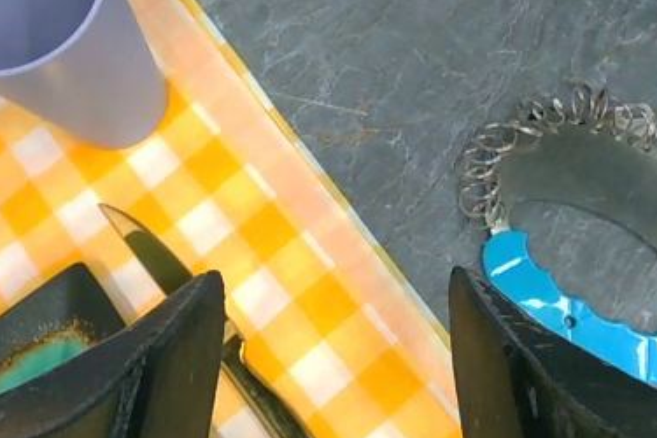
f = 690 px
Q1. To extend this photo's scene beyond the lilac plastic cup, continuing away from the gripper, should I add canvas on the left or right edge?
A1. Left

Q2. Would panning the wrist camera slightly left bring the lilac plastic cup nearer the image centre?
A2. Yes

